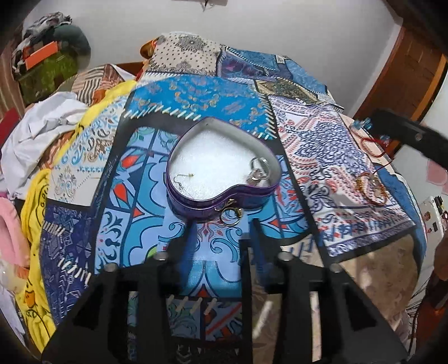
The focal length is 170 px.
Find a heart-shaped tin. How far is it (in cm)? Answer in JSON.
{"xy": [218, 196], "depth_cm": 12.7}
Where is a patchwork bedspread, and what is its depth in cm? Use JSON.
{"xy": [196, 112], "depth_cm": 21.2}
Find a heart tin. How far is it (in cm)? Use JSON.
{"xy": [196, 201], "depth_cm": 12.0}
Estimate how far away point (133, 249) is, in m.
0.113
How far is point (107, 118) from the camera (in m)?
0.181
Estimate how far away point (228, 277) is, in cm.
10.9
